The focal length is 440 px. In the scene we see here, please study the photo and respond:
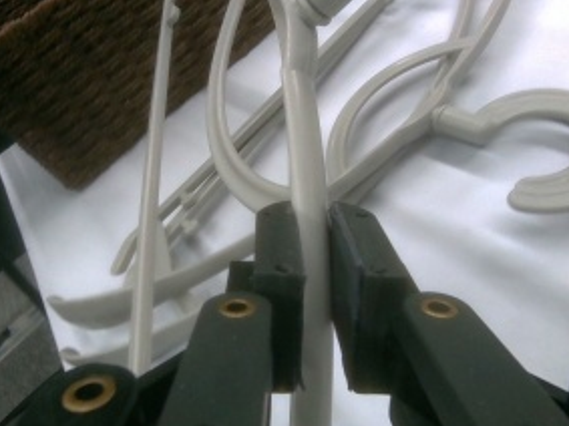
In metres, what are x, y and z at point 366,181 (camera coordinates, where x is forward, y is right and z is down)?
(0.232, 0.043, -0.016)

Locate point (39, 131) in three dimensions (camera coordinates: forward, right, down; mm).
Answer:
(326, -187, -62)

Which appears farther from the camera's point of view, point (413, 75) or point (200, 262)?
point (413, 75)

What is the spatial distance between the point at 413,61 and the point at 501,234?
0.412ft

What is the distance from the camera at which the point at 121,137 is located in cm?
36.0

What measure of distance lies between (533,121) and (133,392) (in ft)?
0.754

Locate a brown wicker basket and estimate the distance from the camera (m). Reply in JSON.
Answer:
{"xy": [75, 57], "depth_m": 0.317}

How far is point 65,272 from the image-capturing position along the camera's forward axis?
30.3 cm

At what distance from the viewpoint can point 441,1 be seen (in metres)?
0.313

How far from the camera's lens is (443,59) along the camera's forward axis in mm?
261

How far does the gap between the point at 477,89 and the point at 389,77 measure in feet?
0.167

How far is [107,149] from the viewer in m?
0.358

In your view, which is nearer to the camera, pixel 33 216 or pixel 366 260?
pixel 366 260

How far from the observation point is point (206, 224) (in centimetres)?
27.2

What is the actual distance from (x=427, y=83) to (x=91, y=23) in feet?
0.791

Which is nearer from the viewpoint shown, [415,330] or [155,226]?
[415,330]

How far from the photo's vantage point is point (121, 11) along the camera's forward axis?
0.320m

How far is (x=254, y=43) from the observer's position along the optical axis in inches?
15.11
